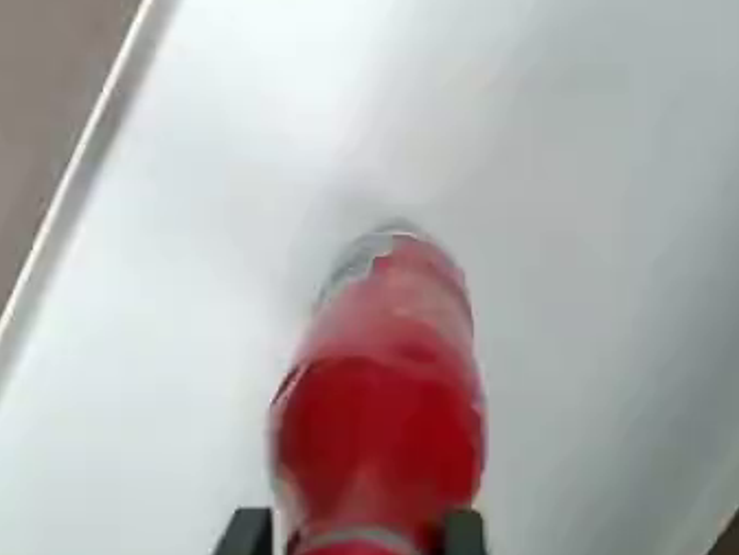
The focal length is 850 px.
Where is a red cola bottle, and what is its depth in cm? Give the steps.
Position in the image: (380, 404)
Edges: (277, 483), (474, 493)
Size in pixels = √((474 − 277)² + (493 − 483)²) = 197 px
True size ≈ 3.9 cm
Depth = focal length × true size ÷ size in pixels = 850 × 3.9 ÷ 197 = 16.8 cm
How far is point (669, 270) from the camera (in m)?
0.301
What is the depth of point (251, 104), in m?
0.286
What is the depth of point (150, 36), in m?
0.281
